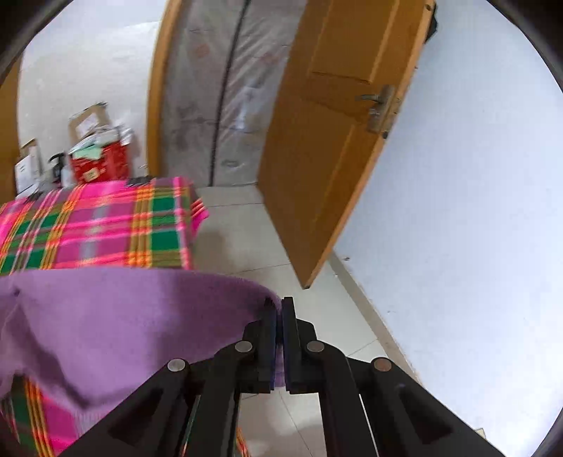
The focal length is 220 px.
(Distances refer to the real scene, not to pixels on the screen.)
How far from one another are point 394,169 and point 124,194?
0.962 meters

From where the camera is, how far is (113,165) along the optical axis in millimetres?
730

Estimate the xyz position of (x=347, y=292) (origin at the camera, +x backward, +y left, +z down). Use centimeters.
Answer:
(-114.8, -38.1, 25.3)

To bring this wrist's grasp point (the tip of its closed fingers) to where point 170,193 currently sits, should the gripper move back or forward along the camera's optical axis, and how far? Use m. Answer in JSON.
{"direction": "forward", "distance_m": 0.164}

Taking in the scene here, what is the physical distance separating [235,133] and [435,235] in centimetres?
139.1

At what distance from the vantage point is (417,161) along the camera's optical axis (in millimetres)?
696

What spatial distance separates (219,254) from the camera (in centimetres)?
115.3

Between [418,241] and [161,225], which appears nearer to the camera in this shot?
[161,225]

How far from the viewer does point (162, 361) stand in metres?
0.120

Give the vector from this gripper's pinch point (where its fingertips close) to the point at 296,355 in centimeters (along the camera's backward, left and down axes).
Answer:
(5.8, -0.5, 0.3)

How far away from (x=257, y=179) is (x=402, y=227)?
122.8cm

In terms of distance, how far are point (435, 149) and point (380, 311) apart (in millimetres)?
788

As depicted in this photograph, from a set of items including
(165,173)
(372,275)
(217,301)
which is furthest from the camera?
(165,173)

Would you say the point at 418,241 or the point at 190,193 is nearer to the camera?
the point at 190,193

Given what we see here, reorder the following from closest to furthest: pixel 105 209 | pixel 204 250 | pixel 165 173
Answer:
pixel 105 209 < pixel 204 250 < pixel 165 173

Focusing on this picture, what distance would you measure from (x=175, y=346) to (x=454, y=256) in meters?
0.861

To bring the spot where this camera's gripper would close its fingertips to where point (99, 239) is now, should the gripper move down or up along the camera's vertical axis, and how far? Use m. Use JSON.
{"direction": "up", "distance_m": 0.046}

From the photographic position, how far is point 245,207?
4.965ft

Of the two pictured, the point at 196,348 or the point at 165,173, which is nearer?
the point at 196,348

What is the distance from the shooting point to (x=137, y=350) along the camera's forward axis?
0.116 meters

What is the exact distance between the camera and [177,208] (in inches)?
10.73

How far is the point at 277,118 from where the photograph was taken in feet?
4.212

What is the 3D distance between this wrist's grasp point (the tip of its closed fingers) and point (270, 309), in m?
0.029

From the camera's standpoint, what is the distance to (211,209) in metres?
1.409

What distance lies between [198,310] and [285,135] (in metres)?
1.280

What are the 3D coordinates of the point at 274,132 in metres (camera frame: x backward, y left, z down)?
(-1.340, 0.036, -0.789)

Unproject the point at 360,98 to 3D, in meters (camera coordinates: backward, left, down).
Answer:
(-0.595, -0.288, -0.530)
